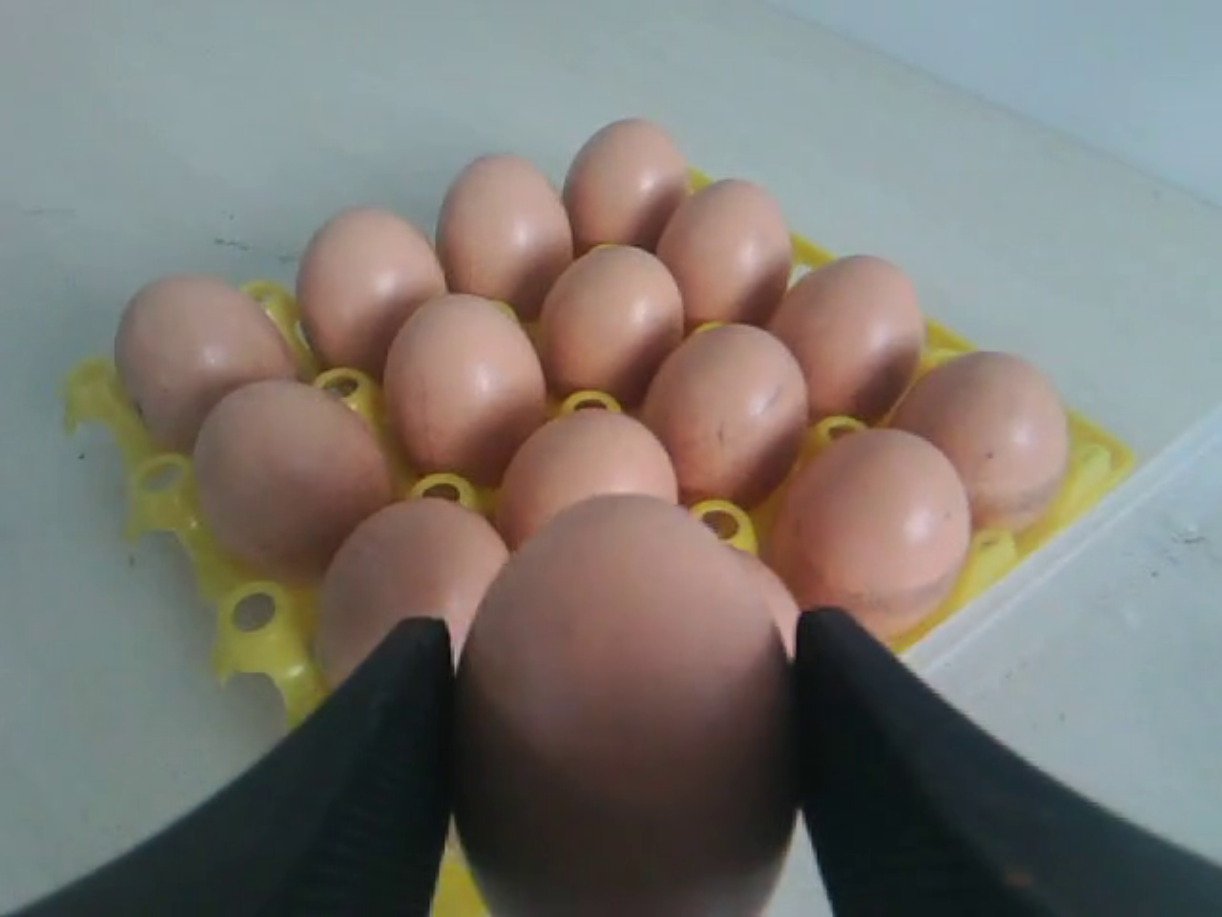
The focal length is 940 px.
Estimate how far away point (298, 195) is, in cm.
39.8
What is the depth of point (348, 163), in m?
0.42
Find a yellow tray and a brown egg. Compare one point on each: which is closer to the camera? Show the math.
Yellow tray: at (264, 640), depth: about 20.6 cm
Brown egg: at (625, 746), depth: about 9.3 cm
Depths: 9.3 < 20.6
Closer: brown egg
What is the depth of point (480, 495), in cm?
23.8
